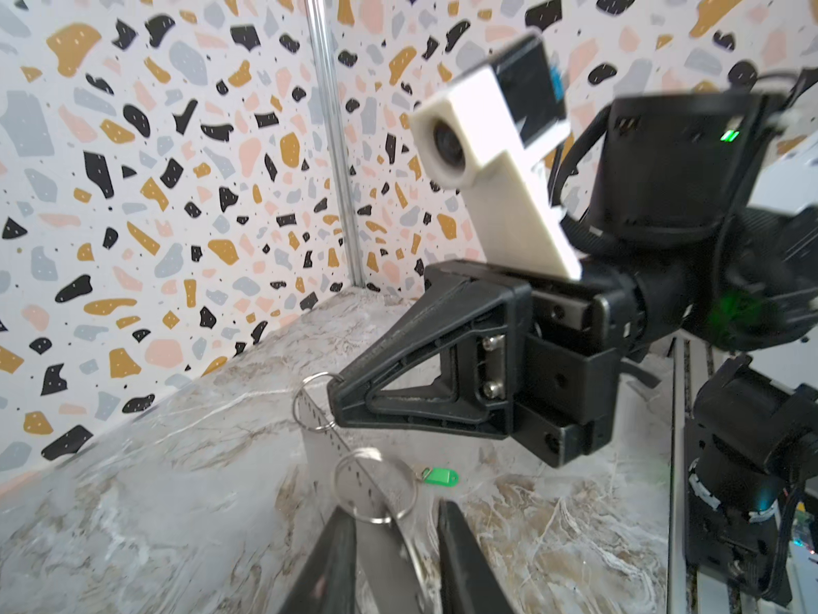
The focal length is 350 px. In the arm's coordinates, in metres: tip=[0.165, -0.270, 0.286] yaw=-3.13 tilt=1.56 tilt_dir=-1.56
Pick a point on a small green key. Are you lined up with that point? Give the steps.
Small green key: pixel (441, 477)
Spot straight below the gripper: below the image
Gap right in the image ≈ 0.032 m
Gap up in the image ≈ 0.235 m
Image right, in the arm's axes = (cos(yaw), sin(yaw)) = (cos(-3.13), sin(-3.13)) = (-1.000, -0.012)
Image up, in the arm's axes = (-sin(yaw), cos(yaw)) = (0.012, -1.000)
Move = gap right × image right + gap up × image up = 0.032 × (-1.000, -0.012) + 0.235 × (0.012, -1.000) = (-0.029, -0.235) m
Goal = tip + move = (0.165, -0.270) + (-0.029, -0.235) = (0.136, -0.505) m
Length of the move = √((-0.029)² + (-0.235)²) = 0.237 m
Lined up (within 0.02 m)? 0.237 ≥ 0.02, so no
